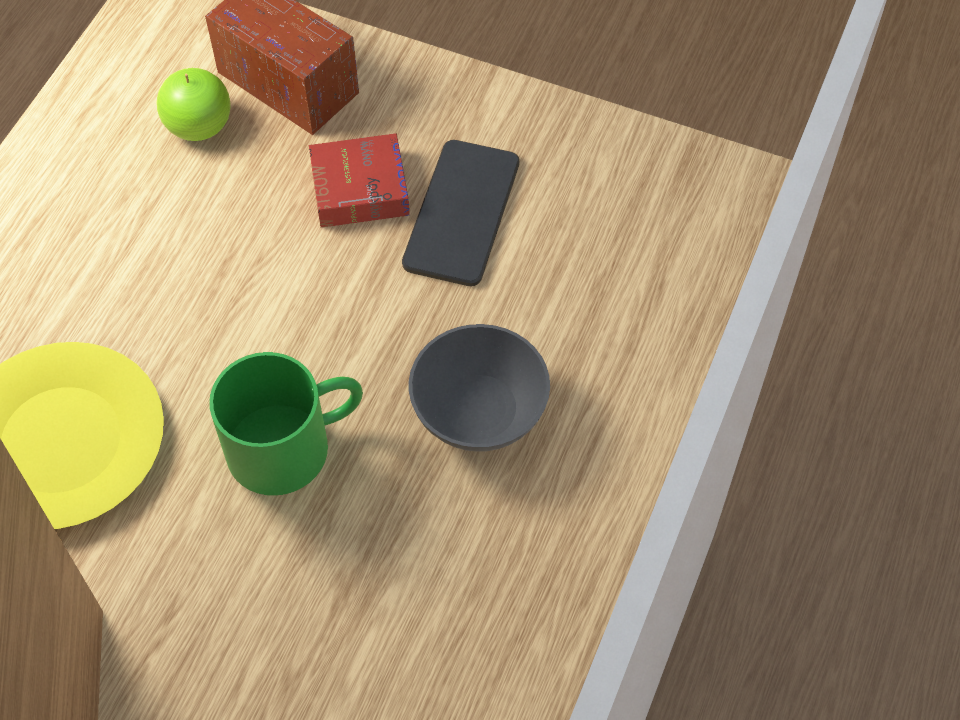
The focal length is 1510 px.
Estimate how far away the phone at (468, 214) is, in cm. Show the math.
Actual span ≈ 7.4 cm
Edge pixels: (424, 200), (499, 225)
Span in the image = sqrt((499 - 424)^2 + (225 - 200)^2) = 79 px
Depth = focal length * actual span / span in the image = 1510 * 7.4 / 79 = 141.4 cm
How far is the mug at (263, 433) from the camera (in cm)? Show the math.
Actual span ≈ 11.0 cm
Edge pixels: (236, 480), (303, 365)
Span in the image = sqrt((303 - 236)^2 + (480 - 365)^2) = 133 px
Depth = focal length * actual span / span in the image = 1510 * 11.0 / 133 = 124.9 cm
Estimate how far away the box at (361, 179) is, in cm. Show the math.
Actual span ≈ 8.1 cm
Edge pixels: (314, 186), (403, 173)
Span in the image = sqrt((403 - 314)^2 + (186 - 173)^2) = 90 px
Depth = focal length * actual span / span in the image = 1510 * 8.1 / 90 = 135.9 cm
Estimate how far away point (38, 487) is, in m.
1.229
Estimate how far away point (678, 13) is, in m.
2.635
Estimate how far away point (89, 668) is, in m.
1.120
